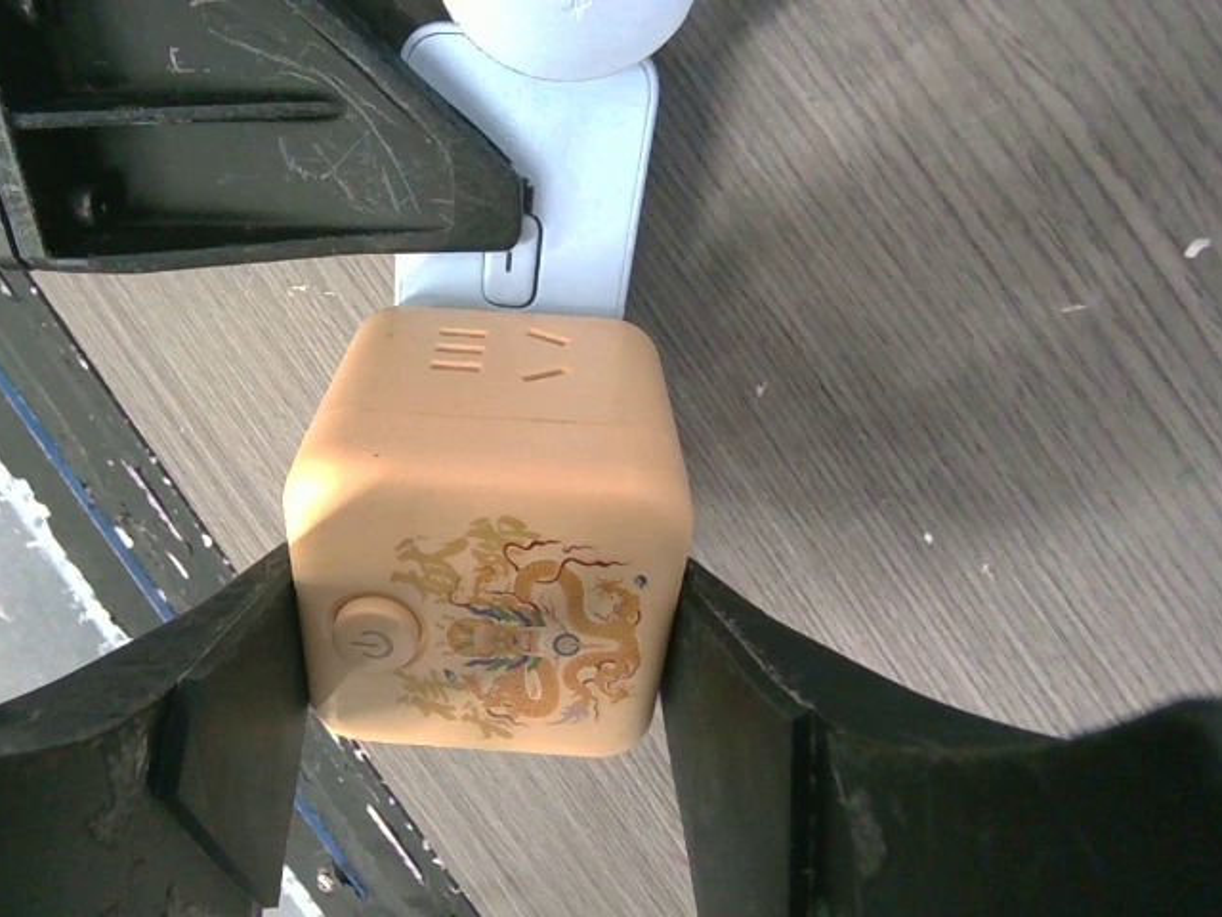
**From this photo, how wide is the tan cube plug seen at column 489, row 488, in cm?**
5.4 centimeters

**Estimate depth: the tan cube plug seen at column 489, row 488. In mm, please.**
107 millimeters.

